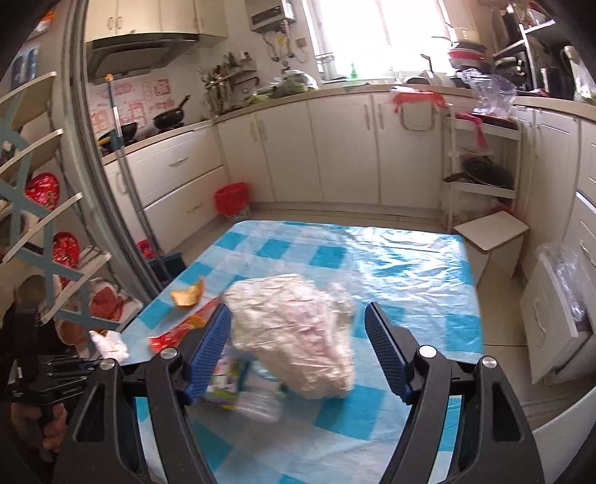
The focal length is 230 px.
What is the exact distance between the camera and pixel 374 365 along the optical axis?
8.18 inches

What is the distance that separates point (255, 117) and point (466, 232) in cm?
133.5

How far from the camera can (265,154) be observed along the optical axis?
1.424 metres

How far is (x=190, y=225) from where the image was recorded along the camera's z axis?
140.8cm

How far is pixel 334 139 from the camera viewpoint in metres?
1.181

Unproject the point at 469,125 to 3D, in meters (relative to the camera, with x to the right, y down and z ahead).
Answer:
(0.676, -0.492, 0.614)

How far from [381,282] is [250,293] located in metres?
0.185

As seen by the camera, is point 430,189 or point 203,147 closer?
point 430,189

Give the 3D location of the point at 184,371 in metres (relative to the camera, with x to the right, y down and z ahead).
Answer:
(-0.041, 0.044, 0.067)

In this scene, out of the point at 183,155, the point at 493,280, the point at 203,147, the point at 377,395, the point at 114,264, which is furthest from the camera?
the point at 203,147

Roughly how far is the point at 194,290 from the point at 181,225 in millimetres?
1162

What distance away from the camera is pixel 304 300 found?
22.4 cm

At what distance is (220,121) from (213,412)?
66.77 inches

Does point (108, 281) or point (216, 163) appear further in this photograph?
point (216, 163)

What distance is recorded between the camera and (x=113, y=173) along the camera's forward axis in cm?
86.6

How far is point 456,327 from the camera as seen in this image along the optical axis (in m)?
0.211

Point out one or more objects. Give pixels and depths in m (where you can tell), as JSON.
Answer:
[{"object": "tissue", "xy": [110, 344]}, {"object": "small stool", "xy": [492, 231], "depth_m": 0.595}, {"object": "carton", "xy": [227, 384], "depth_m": 0.170}]

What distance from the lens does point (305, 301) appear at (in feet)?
0.734
